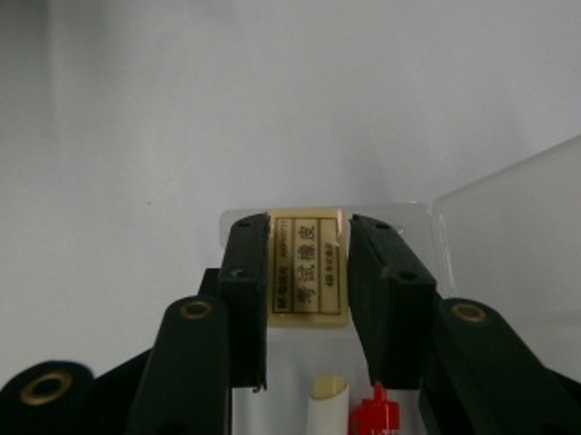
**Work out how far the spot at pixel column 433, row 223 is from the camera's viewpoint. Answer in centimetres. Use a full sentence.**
Measured from the camera, the spot at pixel column 433, row 223 is 15.8 cm away.

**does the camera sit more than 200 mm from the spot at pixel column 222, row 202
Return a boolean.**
false

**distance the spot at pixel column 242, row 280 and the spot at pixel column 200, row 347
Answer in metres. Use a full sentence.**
The distance from the spot at pixel column 242, row 280 to the spot at pixel column 200, row 347 is 0.015 m.

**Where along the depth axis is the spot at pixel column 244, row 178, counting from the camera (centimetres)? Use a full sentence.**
Measured from the camera, the spot at pixel column 244, row 178 is 16.0 cm away.

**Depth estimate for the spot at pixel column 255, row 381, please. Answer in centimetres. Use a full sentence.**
From the lens, the spot at pixel column 255, row 381 is about 7.3 cm away.

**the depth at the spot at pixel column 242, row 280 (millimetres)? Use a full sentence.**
The spot at pixel column 242, row 280 is at a depth of 70 mm.

